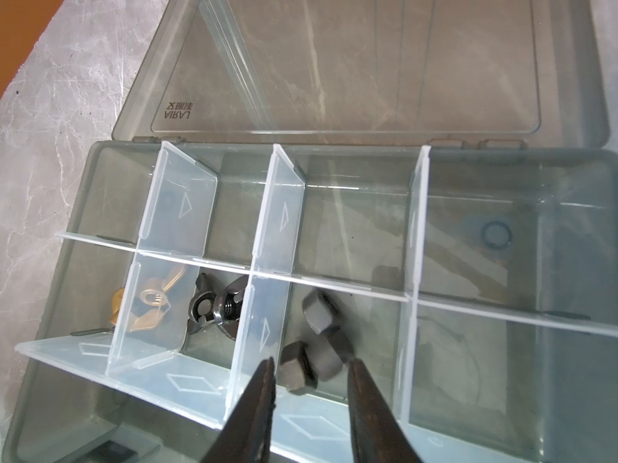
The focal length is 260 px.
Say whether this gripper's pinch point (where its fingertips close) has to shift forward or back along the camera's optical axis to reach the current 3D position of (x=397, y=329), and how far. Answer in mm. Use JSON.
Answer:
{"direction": "forward", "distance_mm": 56}

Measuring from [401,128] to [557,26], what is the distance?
0.360 ft

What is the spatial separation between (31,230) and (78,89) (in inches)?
5.86

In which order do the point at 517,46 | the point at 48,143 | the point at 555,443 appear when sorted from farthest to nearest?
1. the point at 48,143
2. the point at 517,46
3. the point at 555,443

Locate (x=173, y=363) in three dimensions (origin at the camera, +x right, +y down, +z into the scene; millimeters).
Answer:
(-86, 78, 168)

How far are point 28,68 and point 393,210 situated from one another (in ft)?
1.51

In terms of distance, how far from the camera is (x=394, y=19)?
0.620 feet

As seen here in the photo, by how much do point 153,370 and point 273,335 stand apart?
2.78 inches

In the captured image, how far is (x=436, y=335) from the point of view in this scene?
147 millimetres

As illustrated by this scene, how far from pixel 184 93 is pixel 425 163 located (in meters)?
0.22

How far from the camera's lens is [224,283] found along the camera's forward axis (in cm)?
18.7

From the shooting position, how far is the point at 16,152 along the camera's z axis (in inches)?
11.50

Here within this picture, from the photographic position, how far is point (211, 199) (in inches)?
7.85

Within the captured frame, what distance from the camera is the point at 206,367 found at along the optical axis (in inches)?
6.75

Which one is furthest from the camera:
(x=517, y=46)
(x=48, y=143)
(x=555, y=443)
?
(x=48, y=143)

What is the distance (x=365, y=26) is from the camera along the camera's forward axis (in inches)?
7.67

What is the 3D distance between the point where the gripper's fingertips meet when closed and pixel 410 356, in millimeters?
40

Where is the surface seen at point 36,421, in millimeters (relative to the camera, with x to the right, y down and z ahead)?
(-174, 114, 170)

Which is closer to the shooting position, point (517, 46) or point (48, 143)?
point (517, 46)

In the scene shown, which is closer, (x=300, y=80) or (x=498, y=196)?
(x=498, y=196)

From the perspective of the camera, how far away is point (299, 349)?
0.15m

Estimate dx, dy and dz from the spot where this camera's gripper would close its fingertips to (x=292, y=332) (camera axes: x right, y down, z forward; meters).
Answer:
(-0.010, 0.012, 0.072)

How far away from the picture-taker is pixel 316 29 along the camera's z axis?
207 millimetres

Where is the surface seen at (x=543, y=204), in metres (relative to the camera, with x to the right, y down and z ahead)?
(0.130, -0.014, 0.142)

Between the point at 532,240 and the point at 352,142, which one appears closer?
the point at 532,240

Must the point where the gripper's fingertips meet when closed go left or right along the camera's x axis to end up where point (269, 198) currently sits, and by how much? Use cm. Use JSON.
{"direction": "left", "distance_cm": 1.9}

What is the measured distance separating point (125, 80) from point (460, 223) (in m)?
0.33
